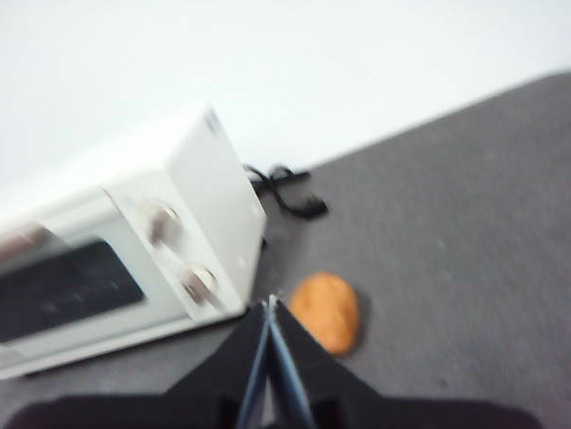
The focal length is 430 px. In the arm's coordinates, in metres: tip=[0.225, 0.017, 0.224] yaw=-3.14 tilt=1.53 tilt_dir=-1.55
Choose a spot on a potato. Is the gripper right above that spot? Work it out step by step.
Potato: at (331, 312)
Where the gripper would land: below the image
Offset right in the image ≈ -0.001 m
Offset up in the image ≈ 0.200 m
Image right, in the arm's axes = (cos(yaw), sin(yaw)) = (cos(-3.14), sin(-3.14)) = (-1.000, -0.002)
Image up, in the arm's axes = (-sin(yaw), cos(yaw)) = (0.002, -1.000)
Move = offset right · image right + offset up · image up = -0.001 · (-1.000, -0.002) + 0.200 · (0.002, -1.000) = (0.001, -0.200) m
New position = tip + move = (0.225, 0.017) + (0.001, -0.200) = (0.226, -0.183) m
Distance to move = √(0.001² + (-0.200)²) = 0.200 m
Lined up (within 0.02 m)? 0.200 ≥ 0.02, so no
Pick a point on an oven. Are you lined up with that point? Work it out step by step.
Oven: at (103, 267)
Where the gripper would land: below the image
Offset right in the image ≈ -0.214 m
Offset up in the image ≈ 0.284 m
Image right, in the arm's axes = (cos(yaw), sin(yaw)) = (cos(-3.14), sin(-3.14)) = (-1.000, -0.002)
Image up, in the arm's axes = (-sin(yaw), cos(yaw)) = (0.002, -1.000)
Move = offset right · image right + offset up · image up = -0.214 · (-1.000, -0.002) + 0.284 · (0.002, -1.000) = (0.215, -0.284) m
New position = tip + move = (0.225, 0.017) + (0.215, -0.284) = (0.440, -0.267) m
Distance to move = √(0.215² + (-0.284)²) = 0.356 m
Lined up (within 0.02 m)? 0.356 ≥ 0.02, so no
